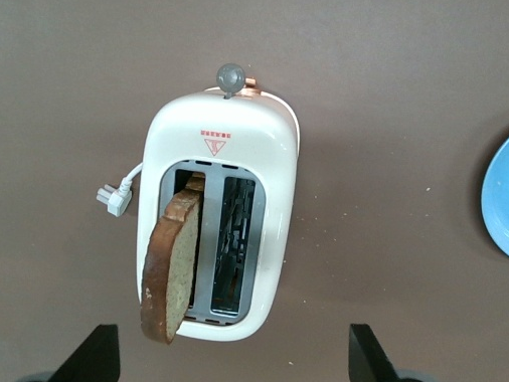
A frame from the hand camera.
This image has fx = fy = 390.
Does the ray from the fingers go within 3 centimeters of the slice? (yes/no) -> no
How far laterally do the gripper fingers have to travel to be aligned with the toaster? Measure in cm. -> left: 2.2
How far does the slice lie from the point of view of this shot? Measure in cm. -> 27.8
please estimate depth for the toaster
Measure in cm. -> 33.1
